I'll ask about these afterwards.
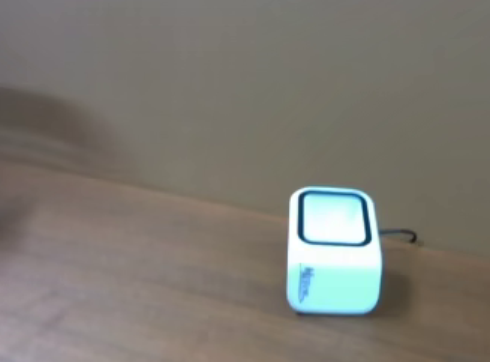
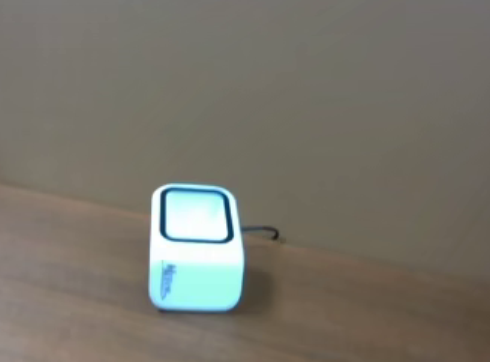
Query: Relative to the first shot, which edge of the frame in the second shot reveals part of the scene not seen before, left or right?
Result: right
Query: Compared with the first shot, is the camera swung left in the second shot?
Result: no
